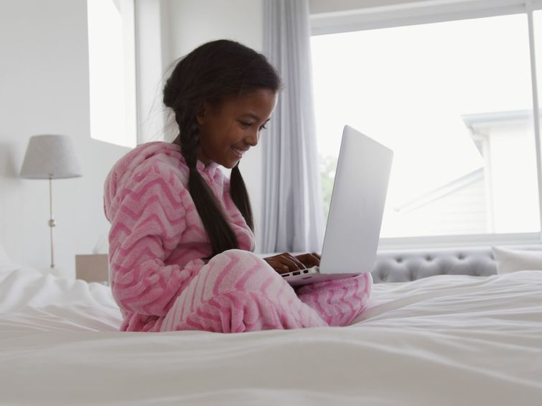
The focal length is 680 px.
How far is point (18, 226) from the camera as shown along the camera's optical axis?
291 cm

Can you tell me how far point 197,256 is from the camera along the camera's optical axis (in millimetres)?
1294

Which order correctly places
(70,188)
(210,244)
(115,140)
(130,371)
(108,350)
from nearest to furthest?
(130,371) < (108,350) < (210,244) < (70,188) < (115,140)

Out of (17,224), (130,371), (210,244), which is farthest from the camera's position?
(17,224)

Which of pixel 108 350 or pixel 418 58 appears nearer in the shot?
pixel 108 350

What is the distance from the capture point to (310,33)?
4.59 m

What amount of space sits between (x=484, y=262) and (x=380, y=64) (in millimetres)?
1604

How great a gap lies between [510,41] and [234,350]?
4.34m

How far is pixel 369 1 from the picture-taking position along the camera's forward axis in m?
4.54

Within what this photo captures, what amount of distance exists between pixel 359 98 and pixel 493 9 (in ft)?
3.40

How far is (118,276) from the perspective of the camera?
1.13m

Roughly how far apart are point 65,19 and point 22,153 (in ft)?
2.77

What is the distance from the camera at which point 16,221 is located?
9.49ft

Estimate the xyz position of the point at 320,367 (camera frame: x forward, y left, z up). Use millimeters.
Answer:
(600, -44, -146)

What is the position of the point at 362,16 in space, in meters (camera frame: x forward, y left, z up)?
(4.66, -0.63, 1.28)

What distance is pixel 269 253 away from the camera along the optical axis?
14.4ft

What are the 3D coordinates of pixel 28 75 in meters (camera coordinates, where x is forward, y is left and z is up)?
(3.00, 1.09, 0.58)

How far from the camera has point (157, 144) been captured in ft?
4.40

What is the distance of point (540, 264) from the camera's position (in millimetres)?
3401

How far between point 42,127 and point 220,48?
1.96 meters

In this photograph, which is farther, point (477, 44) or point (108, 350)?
point (477, 44)

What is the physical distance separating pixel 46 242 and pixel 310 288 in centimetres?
226
